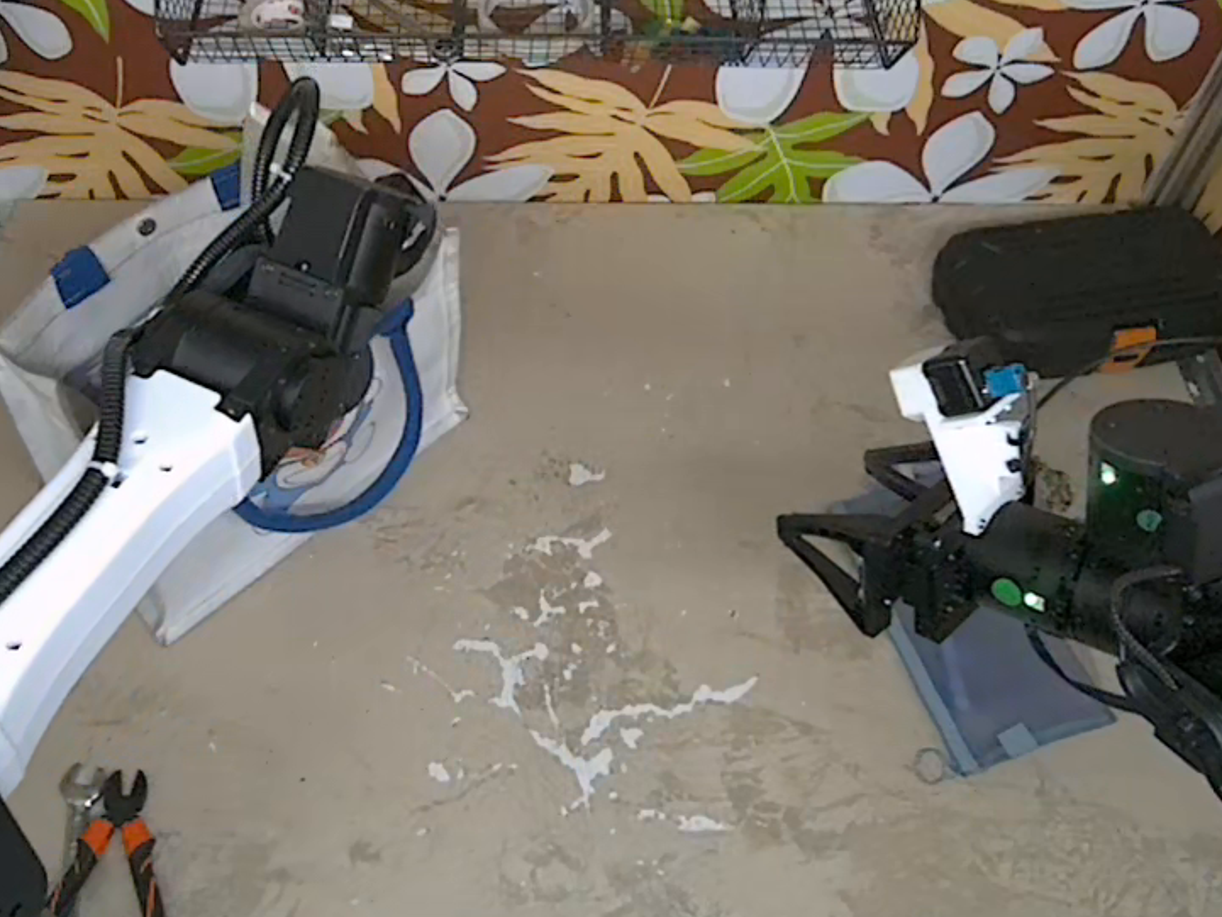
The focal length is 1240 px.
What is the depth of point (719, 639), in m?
0.94
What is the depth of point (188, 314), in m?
0.58
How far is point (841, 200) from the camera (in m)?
1.27
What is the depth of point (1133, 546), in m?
0.55
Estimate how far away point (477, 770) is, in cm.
88.6
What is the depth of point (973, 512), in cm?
63.0
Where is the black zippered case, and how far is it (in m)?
(1188, 295), 1.104 m
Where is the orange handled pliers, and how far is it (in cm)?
(121, 799), 87.2 cm
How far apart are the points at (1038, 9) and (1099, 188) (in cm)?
26.5
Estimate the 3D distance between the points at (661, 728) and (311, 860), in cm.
26.5
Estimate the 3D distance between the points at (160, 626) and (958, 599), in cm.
58.6
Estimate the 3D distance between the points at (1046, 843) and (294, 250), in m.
0.67
